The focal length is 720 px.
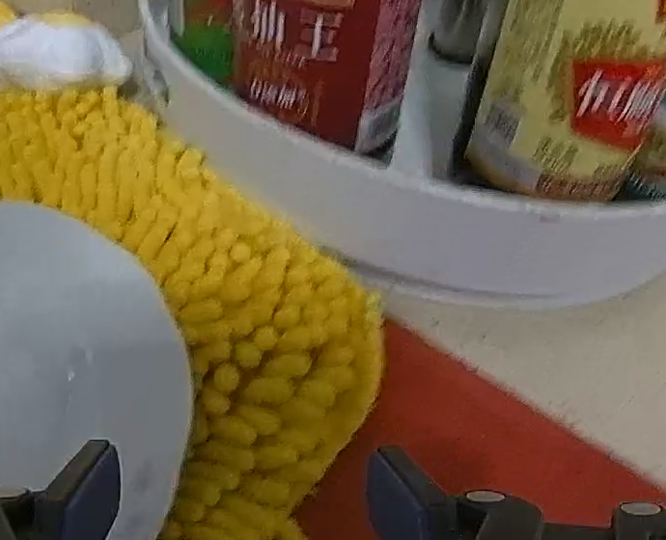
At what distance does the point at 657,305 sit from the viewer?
0.276 meters

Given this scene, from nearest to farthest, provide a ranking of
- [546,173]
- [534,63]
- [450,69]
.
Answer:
[534,63] < [546,173] < [450,69]

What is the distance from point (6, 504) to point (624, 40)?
18.2 cm

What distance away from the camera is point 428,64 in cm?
33.4

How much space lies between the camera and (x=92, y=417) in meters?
0.190

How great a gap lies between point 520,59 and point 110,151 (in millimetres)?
156

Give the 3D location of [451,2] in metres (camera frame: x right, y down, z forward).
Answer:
(0.057, -0.124, 0.317)

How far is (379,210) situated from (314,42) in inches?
2.21

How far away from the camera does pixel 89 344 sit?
0.677 feet

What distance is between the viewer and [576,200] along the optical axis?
0.227 metres

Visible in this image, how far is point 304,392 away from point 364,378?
0.020 m

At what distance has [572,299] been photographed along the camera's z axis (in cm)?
26.8

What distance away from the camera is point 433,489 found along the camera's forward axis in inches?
4.22

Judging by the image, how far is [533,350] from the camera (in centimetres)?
25.3

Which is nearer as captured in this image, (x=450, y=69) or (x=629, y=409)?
(x=629, y=409)

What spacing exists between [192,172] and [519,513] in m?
0.193

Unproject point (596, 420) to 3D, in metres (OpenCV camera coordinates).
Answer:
(0.092, 0.051, 0.236)

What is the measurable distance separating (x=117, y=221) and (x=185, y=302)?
0.149ft

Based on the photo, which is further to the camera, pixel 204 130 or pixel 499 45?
pixel 204 130

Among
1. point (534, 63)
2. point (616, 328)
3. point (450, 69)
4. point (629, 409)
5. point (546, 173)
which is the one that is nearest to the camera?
point (534, 63)

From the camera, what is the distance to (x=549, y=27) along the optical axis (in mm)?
187

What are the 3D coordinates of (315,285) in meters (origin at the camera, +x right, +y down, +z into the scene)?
(-0.006, 0.005, 0.231)

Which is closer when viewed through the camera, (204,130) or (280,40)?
(280,40)
